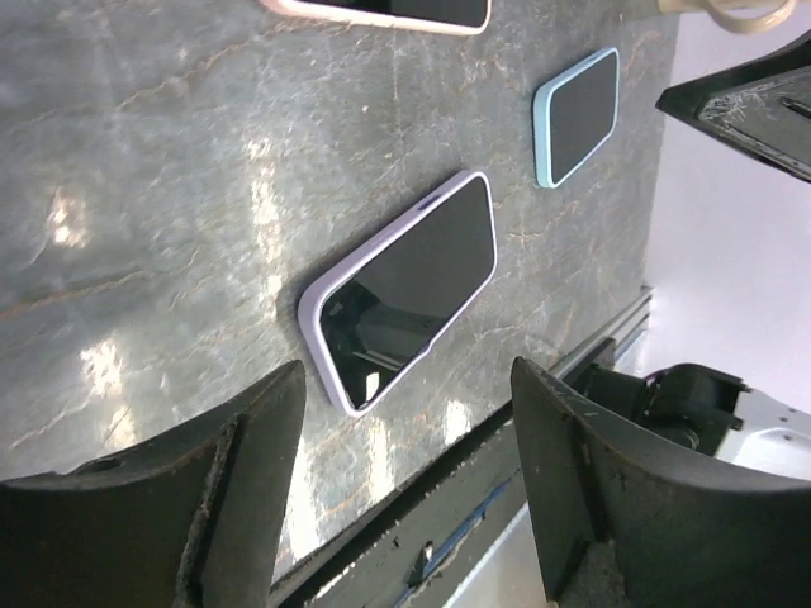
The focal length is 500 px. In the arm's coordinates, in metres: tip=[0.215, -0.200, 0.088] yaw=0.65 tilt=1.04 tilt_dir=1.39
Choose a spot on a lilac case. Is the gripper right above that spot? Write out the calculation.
Lilac case: at (317, 294)
Going straight down, the gripper lands at: (248, 321)
Gap right in the picture ~ 0.028 m
Gap up in the picture ~ 0.007 m
Picture right, in the arm's axes = (cos(yaw), sin(yaw)) = (cos(0.65), sin(0.65)) = (0.796, 0.605)
Picture up, in the arm's axes = (-sin(yaw), cos(yaw)) = (-0.605, 0.796)
Move = gap right * picture right + gap up * picture up = 0.028 * (0.796, 0.605) + 0.007 * (-0.605, 0.796) = (0.018, 0.023) m
New position = tip + move = (0.215, -0.200) + (0.018, 0.023) = (0.233, -0.177) m
Length of the move = sqrt(0.018**2 + 0.023**2) = 0.029 m
Lined up (within 0.02 m)? 0.029 >= 0.02, so no
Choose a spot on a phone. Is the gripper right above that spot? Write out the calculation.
Phone: at (375, 313)
Going straight down, the gripper lands at: (248, 321)
Gap right in the picture ~ 0.063 m
Gap up in the picture ~ -0.009 m
Picture right, in the arm's axes = (cos(yaw), sin(yaw)) = (cos(0.65), sin(0.65)) = (0.796, 0.605)
Picture up, in the arm's axes = (-sin(yaw), cos(yaw)) = (-0.605, 0.796)
Move = gap right * picture right + gap up * picture up = 0.063 * (0.796, 0.605) + (-0.009) * (-0.605, 0.796) = (0.056, 0.031) m
New position = tip + move = (0.215, -0.200) + (0.056, 0.031) = (0.271, -0.169) m
Length of the move = sqrt(0.056**2 + 0.031**2) = 0.064 m
Lined up (within 0.02 m)? 0.064 >= 0.02, so no
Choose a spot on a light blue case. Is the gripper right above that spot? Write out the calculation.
Light blue case: at (541, 104)
Going straight down, the gripper lands at: (248, 321)
Gap right in the picture ~ 0.239 m
Gap up in the picture ~ 0.103 m
Picture right, in the arm's axes = (cos(yaw), sin(yaw)) = (cos(0.65), sin(0.65)) = (0.796, 0.605)
Picture up, in the arm's axes = (-sin(yaw), cos(yaw)) = (-0.605, 0.796)
Move = gap right * picture right + gap up * picture up = 0.239 * (0.796, 0.605) + 0.103 * (-0.605, 0.796) = (0.128, 0.227) m
New position = tip + move = (0.215, -0.200) + (0.128, 0.227) = (0.343, 0.027) m
Length of the move = sqrt(0.128**2 + 0.227**2) = 0.261 m
Lined up (within 0.02 m)? 0.261 >= 0.02, so no
